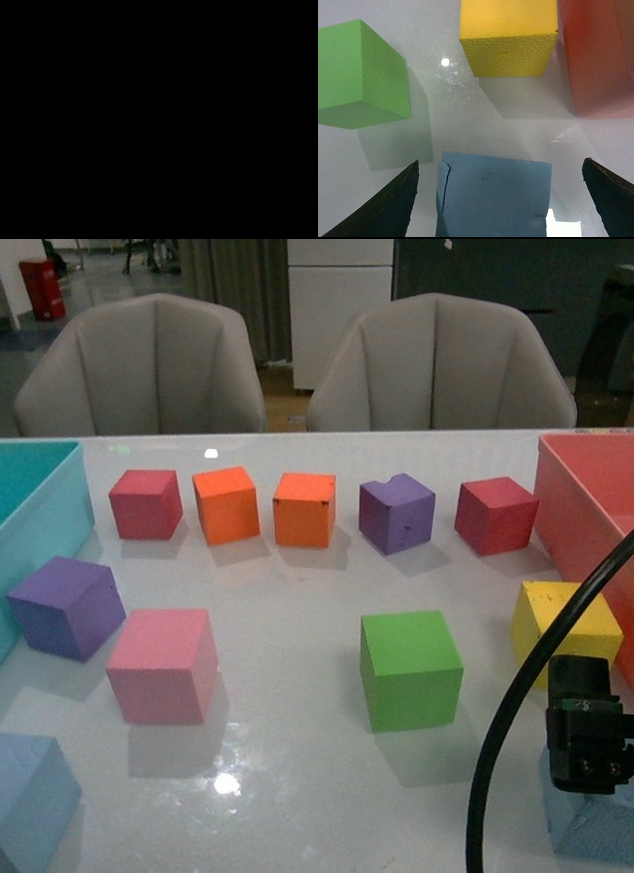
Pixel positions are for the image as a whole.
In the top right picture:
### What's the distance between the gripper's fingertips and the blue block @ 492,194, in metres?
Something like 0.015 m.

